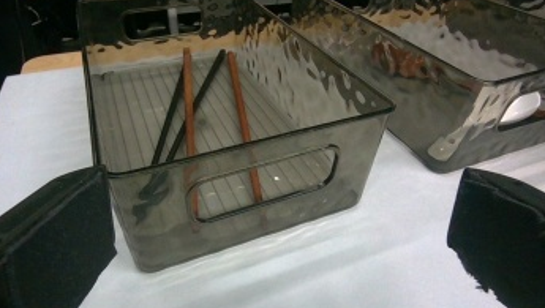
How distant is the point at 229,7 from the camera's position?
369 mm

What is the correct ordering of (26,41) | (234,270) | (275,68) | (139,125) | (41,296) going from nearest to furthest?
(41,296) → (234,270) → (139,125) → (275,68) → (26,41)

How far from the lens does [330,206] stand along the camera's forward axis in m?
0.221

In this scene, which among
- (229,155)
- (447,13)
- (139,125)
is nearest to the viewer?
(229,155)

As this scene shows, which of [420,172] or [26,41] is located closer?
[420,172]

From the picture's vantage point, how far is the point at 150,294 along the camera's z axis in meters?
0.178

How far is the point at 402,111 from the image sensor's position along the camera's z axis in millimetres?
284

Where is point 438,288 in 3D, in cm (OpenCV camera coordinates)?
(9.2, 7.5, 19.4)

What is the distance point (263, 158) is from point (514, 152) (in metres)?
0.240

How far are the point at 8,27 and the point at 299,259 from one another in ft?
4.404

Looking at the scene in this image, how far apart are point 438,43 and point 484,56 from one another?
0.190 feet

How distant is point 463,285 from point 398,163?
103 mm

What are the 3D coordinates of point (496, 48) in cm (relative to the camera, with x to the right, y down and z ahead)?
(22.1, -10.4, 35.8)

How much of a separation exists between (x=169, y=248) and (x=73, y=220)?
0.395ft

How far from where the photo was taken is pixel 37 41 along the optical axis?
1239 millimetres

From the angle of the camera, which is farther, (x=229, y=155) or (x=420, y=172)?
(x=420, y=172)

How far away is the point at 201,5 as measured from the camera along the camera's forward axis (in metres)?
0.360

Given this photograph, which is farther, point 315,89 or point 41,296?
point 315,89

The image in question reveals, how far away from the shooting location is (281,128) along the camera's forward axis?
296mm

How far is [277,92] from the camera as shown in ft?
1.045

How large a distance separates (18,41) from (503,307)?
1435mm

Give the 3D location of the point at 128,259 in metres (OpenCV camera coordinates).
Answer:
(-0.084, 0.062, 0.193)

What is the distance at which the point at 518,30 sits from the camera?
13.24 inches
